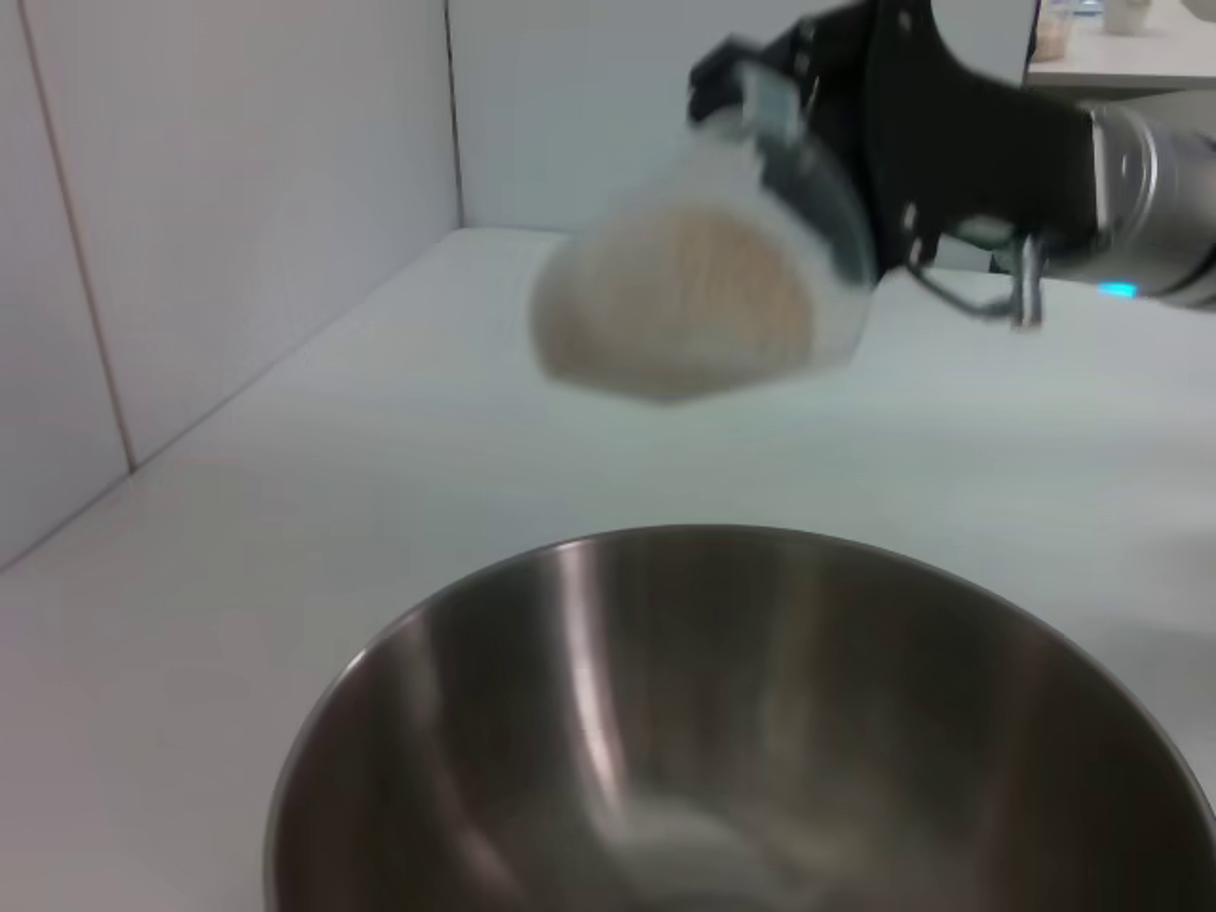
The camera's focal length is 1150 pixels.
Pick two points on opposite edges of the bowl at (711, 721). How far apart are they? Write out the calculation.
Real span ~ 23.8 cm
Opposite edges: (310, 719), (1150, 719)
Span in pixels = 1150 - 310 = 840 px
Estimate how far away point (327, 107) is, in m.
0.69
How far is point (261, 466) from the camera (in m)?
0.59
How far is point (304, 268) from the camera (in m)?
0.70
